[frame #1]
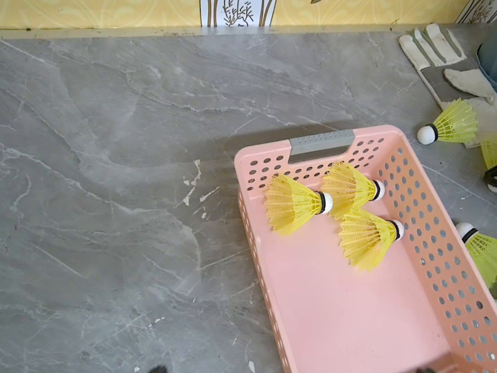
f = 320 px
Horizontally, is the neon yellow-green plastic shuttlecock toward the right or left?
right
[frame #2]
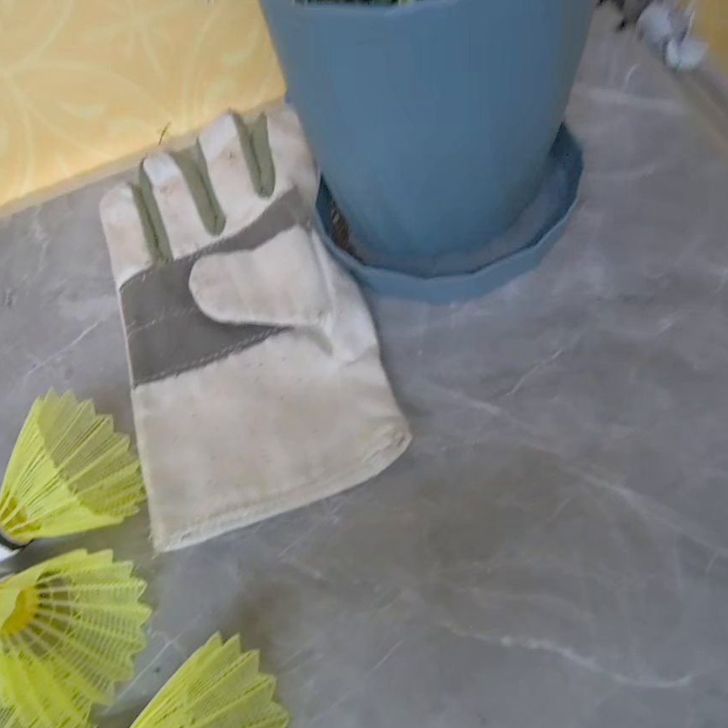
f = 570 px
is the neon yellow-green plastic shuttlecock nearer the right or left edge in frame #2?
left
